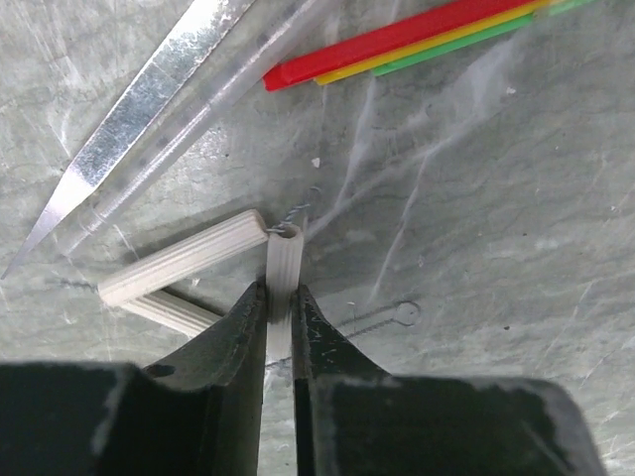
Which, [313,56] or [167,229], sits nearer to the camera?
[313,56]

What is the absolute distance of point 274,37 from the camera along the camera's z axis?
99 mm

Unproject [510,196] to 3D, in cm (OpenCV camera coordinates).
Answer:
(5.7, -1.2, 12.8)

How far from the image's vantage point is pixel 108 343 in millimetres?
168

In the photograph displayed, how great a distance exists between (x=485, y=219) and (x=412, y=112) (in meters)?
0.04

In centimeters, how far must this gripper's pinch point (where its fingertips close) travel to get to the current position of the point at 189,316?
3.5

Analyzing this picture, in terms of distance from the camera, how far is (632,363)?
178 millimetres

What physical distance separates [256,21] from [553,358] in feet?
0.55

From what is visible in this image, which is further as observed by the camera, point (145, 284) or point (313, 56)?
point (145, 284)

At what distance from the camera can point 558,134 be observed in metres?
0.12

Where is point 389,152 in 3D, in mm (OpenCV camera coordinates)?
(19, -23, 118)

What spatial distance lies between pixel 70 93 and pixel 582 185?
14.3cm

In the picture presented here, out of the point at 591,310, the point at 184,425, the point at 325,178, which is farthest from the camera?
the point at 591,310

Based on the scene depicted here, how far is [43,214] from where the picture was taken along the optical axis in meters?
0.13

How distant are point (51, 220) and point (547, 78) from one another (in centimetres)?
14.6

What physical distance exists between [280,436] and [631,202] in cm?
12.9

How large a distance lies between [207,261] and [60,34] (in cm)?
7.1

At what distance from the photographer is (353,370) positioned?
0.08 m

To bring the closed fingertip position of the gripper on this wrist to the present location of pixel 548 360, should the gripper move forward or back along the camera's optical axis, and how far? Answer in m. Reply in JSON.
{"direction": "forward", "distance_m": 0.028}

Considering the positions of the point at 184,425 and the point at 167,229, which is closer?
the point at 184,425

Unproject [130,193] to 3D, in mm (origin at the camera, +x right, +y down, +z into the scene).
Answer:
(-56, -13, 124)

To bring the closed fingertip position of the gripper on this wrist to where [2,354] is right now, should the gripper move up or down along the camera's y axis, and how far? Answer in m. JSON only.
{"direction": "down", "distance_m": 0.031}

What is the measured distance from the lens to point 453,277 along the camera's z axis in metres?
0.15

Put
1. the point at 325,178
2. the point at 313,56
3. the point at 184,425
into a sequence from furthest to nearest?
the point at 325,178
the point at 313,56
the point at 184,425

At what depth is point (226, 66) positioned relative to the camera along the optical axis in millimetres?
103

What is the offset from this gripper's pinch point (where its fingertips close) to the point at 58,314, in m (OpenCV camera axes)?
(-0.087, 0.011, 0.009)

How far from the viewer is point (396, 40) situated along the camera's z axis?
97 mm
